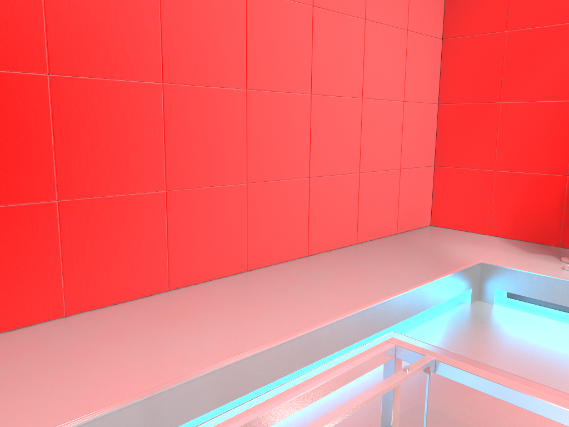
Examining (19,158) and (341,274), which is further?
(341,274)

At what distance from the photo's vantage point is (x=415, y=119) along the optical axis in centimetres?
377

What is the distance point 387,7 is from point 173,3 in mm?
1683

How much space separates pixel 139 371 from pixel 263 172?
4.62 feet

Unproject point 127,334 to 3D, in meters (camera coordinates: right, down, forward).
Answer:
(-0.61, 0.48, 1.93)

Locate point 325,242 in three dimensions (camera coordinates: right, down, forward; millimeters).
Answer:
(267, 191, 3225)

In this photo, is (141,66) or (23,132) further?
(141,66)

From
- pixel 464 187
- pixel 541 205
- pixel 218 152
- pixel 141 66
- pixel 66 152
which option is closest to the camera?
pixel 66 152

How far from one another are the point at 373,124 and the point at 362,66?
1.32ft

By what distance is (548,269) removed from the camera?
9.47 ft

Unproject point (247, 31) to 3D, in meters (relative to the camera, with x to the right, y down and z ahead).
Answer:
(-0.19, -0.95, 2.56)

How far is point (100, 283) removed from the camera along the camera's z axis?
2189 mm

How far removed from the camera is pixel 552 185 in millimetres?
3429

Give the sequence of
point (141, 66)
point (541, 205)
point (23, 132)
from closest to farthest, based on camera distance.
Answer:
point (23, 132) → point (141, 66) → point (541, 205)

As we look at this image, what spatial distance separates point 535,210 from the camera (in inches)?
139

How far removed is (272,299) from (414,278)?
2.79 ft

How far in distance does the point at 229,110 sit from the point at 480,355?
1.72 metres

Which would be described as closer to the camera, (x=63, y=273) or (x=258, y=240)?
(x=63, y=273)

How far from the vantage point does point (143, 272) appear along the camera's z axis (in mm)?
2330

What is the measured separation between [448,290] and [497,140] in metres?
1.47

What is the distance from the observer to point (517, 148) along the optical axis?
141 inches

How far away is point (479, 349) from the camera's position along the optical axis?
7.89 ft

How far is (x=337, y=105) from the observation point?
3125mm
